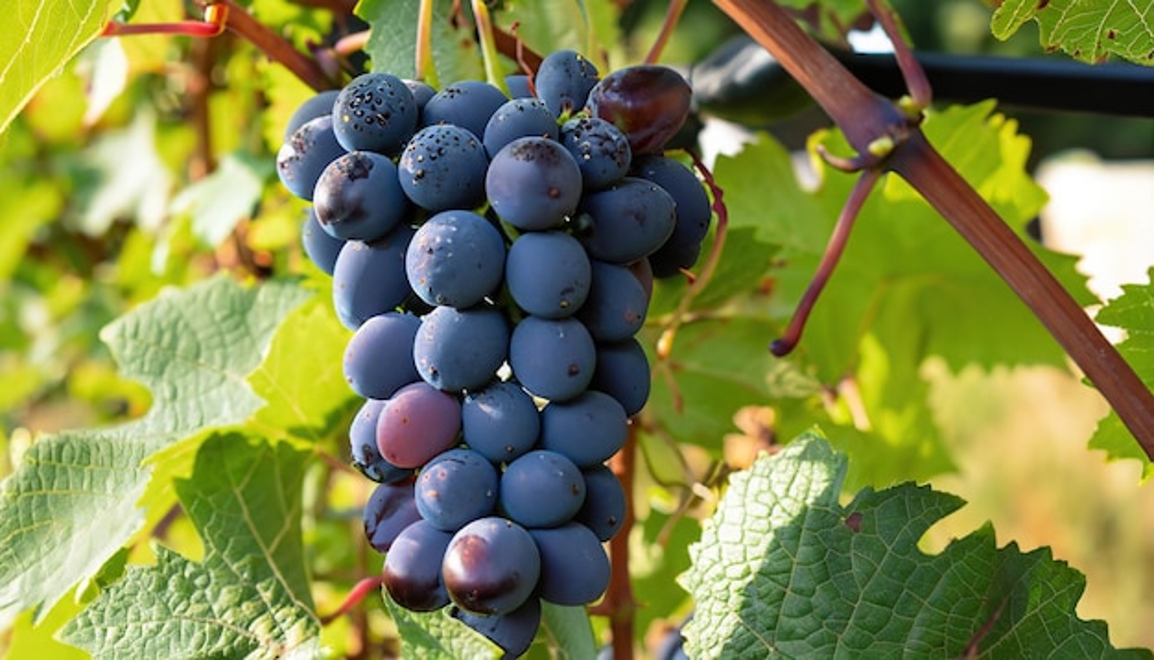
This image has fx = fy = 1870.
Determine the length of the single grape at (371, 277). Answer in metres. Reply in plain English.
It comes to about 0.020 metres.
